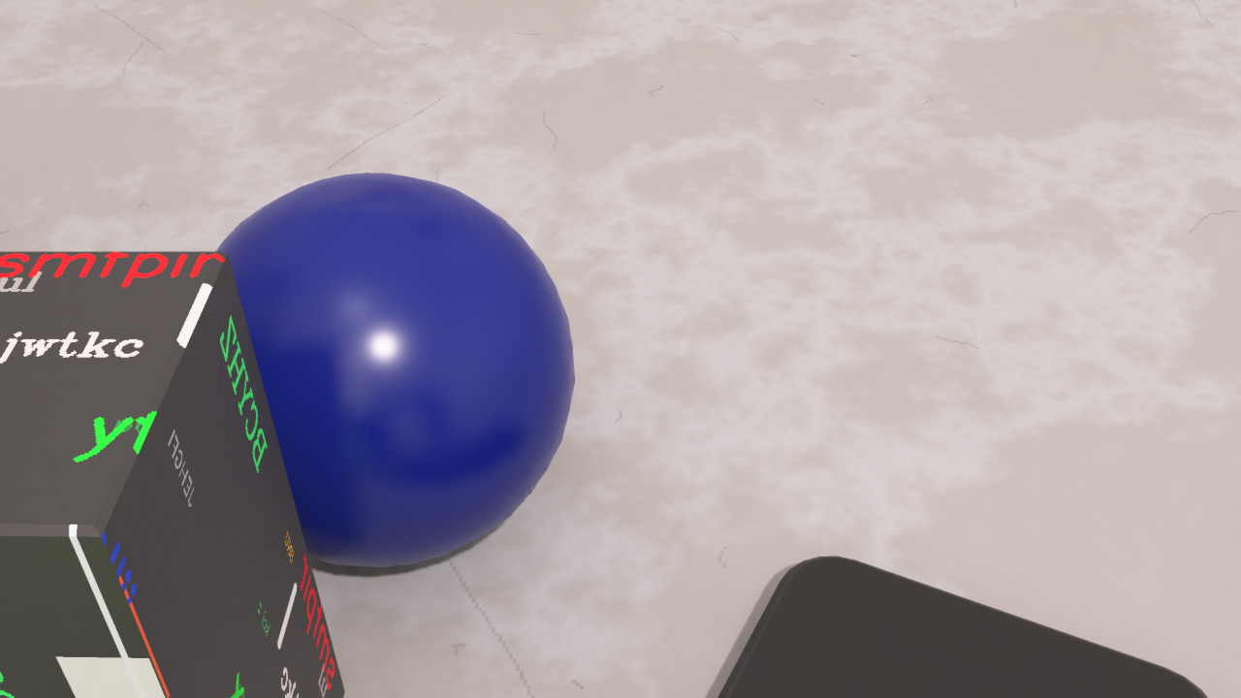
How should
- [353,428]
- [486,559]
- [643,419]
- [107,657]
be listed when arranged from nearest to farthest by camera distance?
[107,657], [353,428], [486,559], [643,419]

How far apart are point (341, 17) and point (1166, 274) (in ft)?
0.81

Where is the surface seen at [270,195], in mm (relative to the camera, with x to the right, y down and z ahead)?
(-87, -38, 332)

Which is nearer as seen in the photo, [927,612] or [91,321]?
[91,321]

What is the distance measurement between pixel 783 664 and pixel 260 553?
84mm

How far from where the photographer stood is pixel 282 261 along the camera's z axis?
0.660 ft

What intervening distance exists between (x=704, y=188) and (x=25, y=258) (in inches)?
7.67

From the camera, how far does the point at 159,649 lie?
0.460ft

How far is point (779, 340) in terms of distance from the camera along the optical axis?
11.16 inches

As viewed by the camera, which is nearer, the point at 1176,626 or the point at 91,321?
the point at 91,321

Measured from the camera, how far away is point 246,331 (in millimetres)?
168

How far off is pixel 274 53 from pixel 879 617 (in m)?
0.26

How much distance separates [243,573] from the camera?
167 mm

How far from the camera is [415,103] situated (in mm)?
365

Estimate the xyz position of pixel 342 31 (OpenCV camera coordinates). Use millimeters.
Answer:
(-83, -95, 399)

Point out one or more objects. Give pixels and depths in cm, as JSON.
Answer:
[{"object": "ball", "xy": [401, 363], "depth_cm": 19.6}]

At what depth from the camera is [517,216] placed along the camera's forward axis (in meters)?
0.32

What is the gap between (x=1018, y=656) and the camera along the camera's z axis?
210 mm
